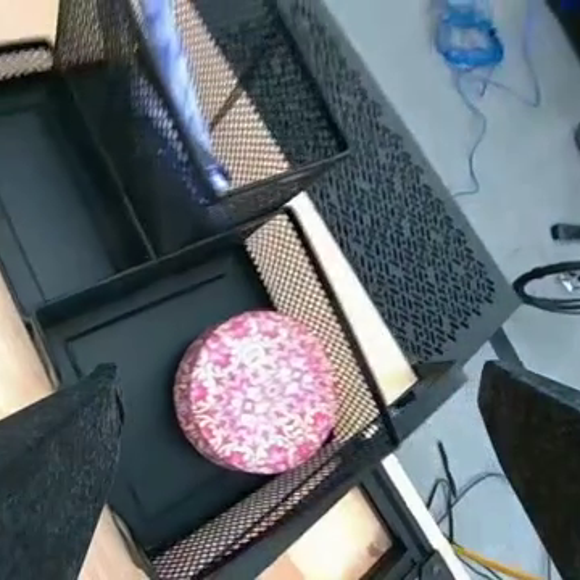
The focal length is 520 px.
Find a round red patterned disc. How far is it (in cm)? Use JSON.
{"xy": [253, 393], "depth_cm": 19.6}
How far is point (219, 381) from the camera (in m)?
0.193
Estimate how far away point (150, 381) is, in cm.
22.3
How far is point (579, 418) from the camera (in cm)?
7.9
